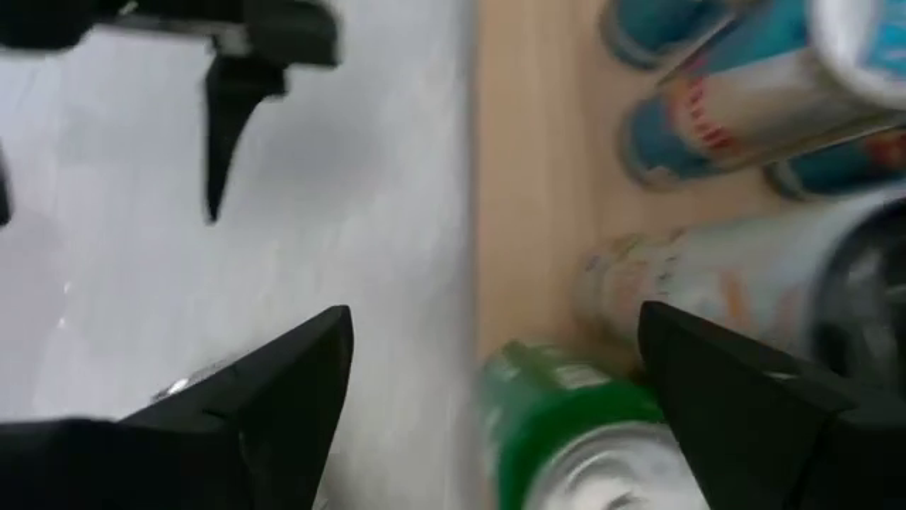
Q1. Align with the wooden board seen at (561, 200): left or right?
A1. Right.

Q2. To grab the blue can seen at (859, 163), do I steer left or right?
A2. Right.

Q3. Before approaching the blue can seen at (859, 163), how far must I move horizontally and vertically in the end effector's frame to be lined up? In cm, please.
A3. Right 16.0 cm; up 2.5 cm.

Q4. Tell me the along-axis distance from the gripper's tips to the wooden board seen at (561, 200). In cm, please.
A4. 14.0 cm.

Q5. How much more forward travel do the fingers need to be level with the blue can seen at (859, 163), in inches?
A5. 3.8 in.

